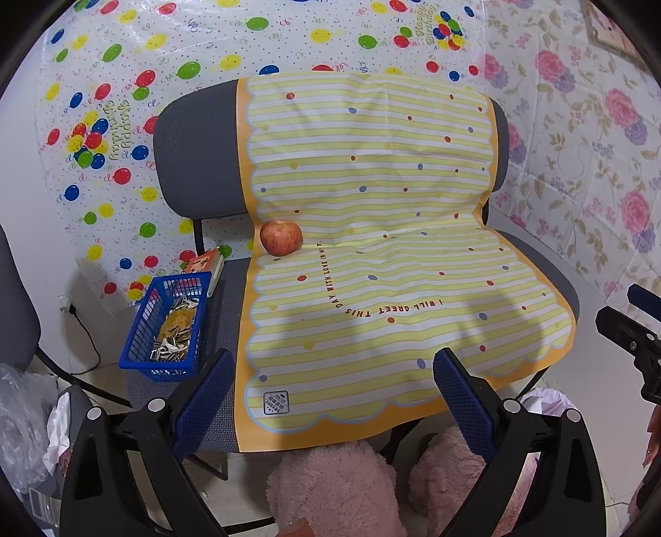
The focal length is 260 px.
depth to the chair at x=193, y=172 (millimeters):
399
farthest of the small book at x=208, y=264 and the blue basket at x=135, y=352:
small book
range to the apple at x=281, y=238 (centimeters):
45.7
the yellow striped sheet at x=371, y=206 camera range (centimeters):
50.7
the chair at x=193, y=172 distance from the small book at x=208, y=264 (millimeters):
182
